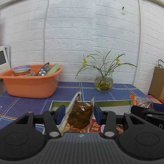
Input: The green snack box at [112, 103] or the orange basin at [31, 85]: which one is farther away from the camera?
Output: The orange basin, by depth.
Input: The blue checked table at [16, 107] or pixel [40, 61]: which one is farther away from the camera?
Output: Pixel [40, 61], by depth.
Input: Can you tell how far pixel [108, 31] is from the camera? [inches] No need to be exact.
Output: Around 21 in.
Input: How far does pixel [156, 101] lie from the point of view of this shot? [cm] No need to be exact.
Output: That's 56 cm.
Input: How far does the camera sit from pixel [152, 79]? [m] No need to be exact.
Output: Around 0.66 m.
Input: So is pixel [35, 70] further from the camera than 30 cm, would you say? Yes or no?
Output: yes
